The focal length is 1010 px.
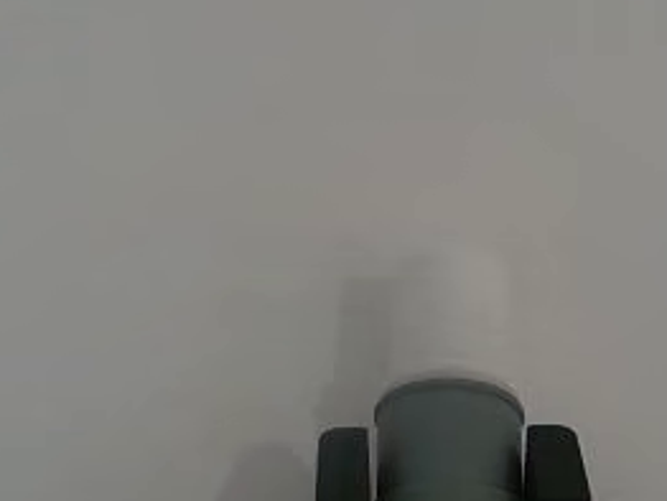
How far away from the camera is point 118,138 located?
0.927ft

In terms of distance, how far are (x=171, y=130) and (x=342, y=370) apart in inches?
3.58

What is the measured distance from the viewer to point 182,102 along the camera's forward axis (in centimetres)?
28.7

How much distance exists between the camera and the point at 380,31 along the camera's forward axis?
0.294 meters

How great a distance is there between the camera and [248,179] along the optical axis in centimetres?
26.8

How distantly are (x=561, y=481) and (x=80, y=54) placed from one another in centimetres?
20.7

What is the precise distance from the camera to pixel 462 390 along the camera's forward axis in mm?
172

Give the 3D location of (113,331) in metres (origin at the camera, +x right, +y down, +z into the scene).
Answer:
(-0.053, 0.020, 0.246)

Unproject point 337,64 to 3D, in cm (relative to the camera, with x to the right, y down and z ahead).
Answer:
(0.2, -5.2, 28.8)

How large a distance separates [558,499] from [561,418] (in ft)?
0.214

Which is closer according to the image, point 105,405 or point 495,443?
point 495,443

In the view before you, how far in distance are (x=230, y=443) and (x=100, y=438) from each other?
1.18 inches

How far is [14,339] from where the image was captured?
0.815 ft

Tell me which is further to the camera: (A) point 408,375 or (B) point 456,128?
(B) point 456,128

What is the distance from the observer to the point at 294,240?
255 millimetres

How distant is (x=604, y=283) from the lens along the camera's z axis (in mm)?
236

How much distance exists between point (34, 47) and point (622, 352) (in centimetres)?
19.3

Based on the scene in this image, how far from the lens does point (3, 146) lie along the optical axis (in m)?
0.287

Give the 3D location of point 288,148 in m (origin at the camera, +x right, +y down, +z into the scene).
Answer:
(-0.011, -0.027, 0.272)

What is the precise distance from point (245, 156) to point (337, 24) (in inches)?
2.11
